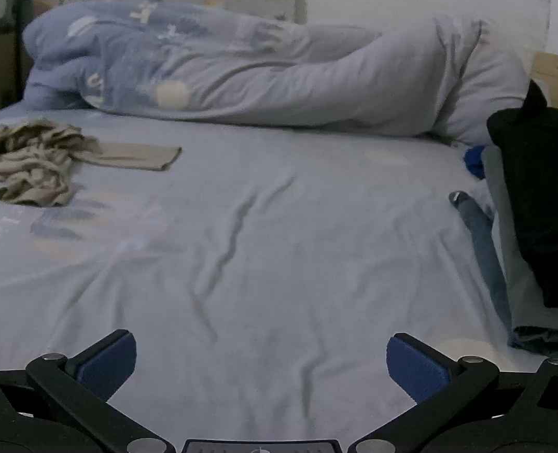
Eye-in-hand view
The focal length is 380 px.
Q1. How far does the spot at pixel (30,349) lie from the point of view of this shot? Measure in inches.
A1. 9.3 in

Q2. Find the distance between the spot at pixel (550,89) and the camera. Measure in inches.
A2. 45.6 in

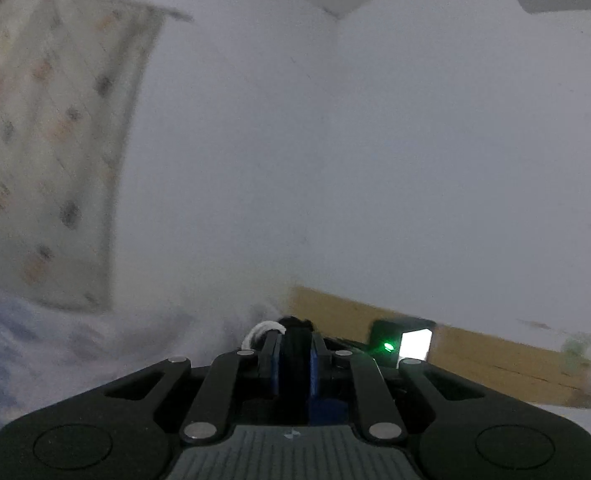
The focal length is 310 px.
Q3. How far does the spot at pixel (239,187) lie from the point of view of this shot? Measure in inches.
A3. 54.1 in

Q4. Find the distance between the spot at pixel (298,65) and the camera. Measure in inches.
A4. 59.8 in

